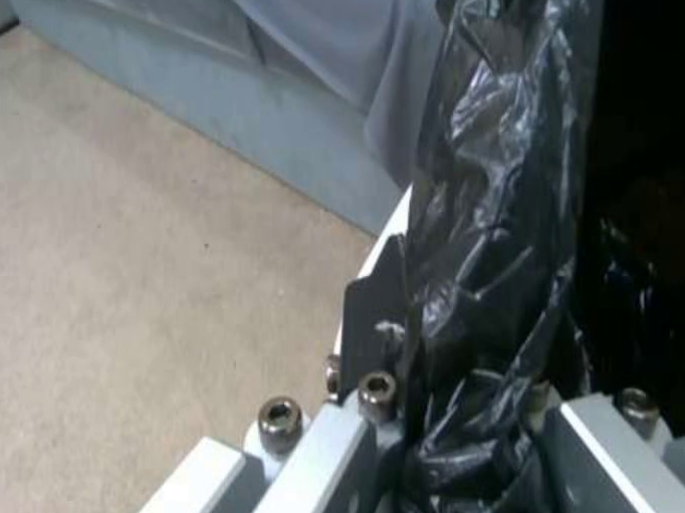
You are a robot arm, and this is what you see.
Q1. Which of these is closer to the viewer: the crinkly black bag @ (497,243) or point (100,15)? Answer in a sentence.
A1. Of the crinkly black bag @ (497,243) and point (100,15), the one in front from the camera's view is the crinkly black bag @ (497,243).

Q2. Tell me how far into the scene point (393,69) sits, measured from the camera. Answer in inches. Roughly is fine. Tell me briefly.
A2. The distance between the lens and point (393,69) is 18 in.

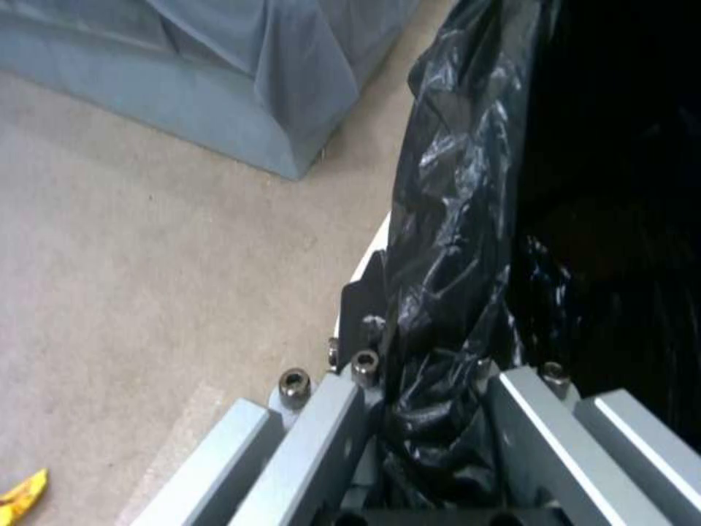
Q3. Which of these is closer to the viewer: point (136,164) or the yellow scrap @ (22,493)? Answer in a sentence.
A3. Of point (136,164) and the yellow scrap @ (22,493), the one in front from the camera's view is the yellow scrap @ (22,493).

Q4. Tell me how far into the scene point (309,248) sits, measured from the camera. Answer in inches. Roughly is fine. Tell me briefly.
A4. The distance between the lens and point (309,248) is 24 in.

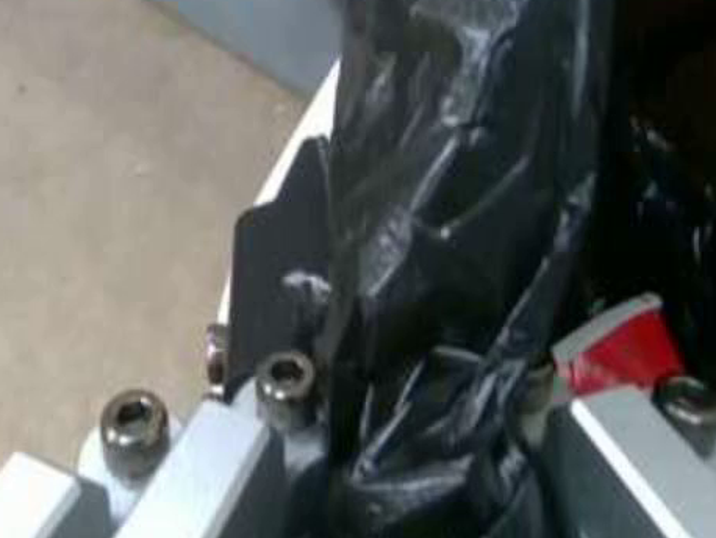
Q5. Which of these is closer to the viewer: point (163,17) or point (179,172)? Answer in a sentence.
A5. Of point (163,17) and point (179,172), the one in front from the camera's view is point (179,172).

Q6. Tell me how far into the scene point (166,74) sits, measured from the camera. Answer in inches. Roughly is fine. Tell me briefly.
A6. The distance between the lens and point (166,74) is 26 in.

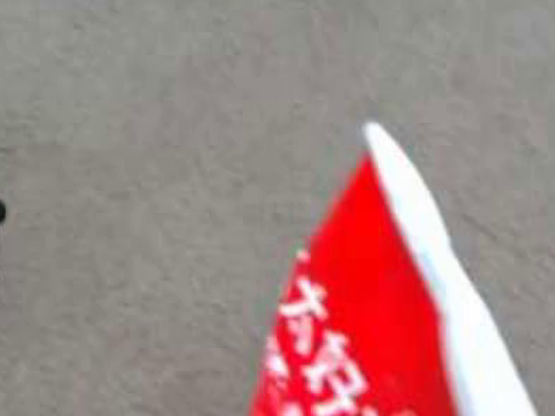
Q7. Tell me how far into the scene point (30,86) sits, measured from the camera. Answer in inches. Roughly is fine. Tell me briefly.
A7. The distance between the lens and point (30,86) is 12 in.

